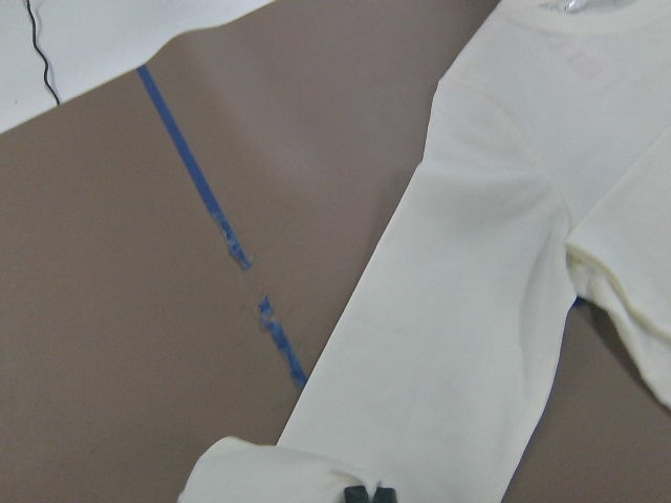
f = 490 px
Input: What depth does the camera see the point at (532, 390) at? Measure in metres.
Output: 0.314 metres
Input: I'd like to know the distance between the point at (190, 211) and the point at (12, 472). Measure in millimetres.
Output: 222 millimetres
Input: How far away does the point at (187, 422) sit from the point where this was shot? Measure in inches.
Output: 13.0 inches
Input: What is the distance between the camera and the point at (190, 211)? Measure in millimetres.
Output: 404 millimetres
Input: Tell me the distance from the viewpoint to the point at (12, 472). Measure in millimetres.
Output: 329 millimetres
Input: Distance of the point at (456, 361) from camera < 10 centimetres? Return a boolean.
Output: false
